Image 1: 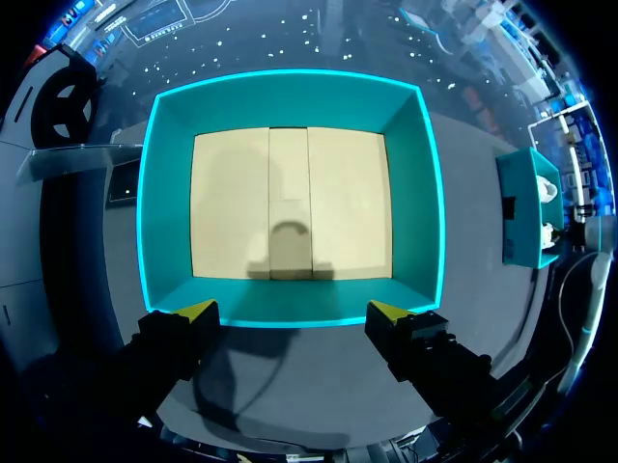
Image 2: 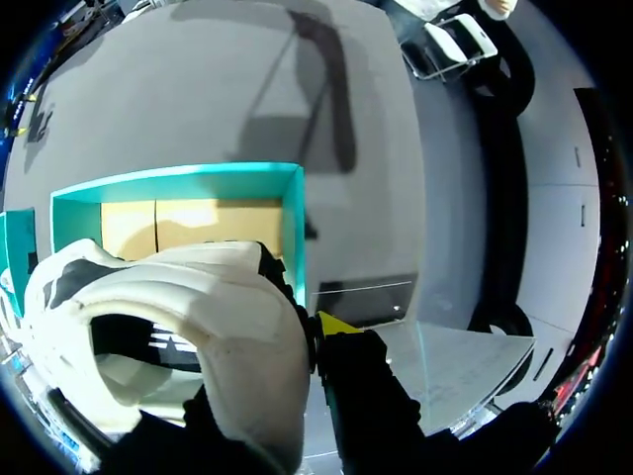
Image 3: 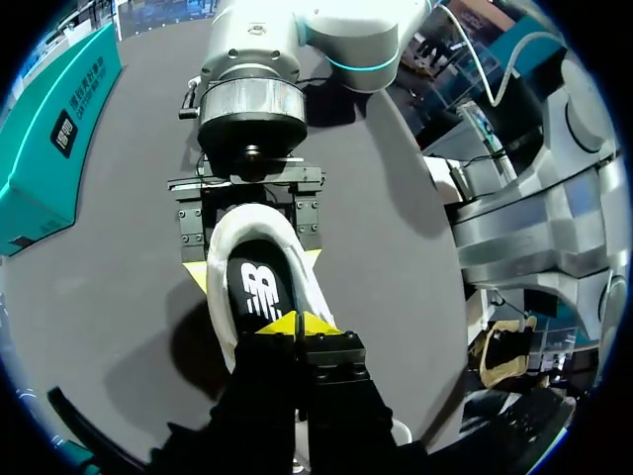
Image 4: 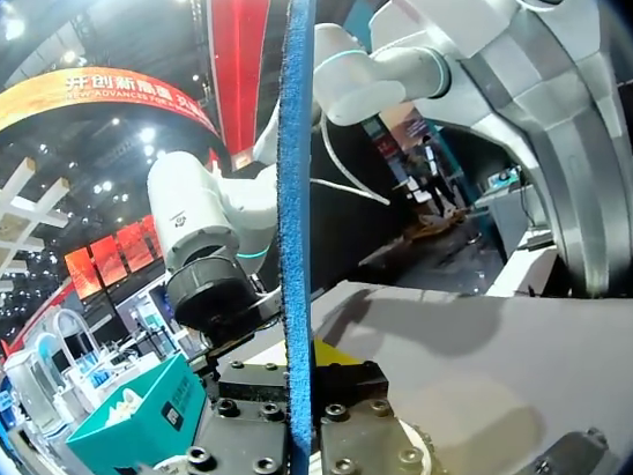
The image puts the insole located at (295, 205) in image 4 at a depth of 2.6 inches.
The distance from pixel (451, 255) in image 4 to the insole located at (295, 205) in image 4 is 108.8 inches.
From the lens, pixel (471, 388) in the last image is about 7.8 inches away.
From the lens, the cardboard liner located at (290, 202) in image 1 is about 13.0 inches away.
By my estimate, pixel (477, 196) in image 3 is 31.5 inches from the camera.
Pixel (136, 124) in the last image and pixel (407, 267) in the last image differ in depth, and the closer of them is pixel (407, 267) in the last image.
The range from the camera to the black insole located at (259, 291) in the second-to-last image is 6.9 inches.
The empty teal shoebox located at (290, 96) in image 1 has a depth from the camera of 9.6 inches.
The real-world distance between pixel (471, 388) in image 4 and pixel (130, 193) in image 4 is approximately 285.8 inches.
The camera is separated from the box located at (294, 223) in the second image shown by 7.7 inches.
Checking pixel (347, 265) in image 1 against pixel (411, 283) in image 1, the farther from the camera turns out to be pixel (347, 265) in image 1.
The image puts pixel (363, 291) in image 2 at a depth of 14.5 inches.
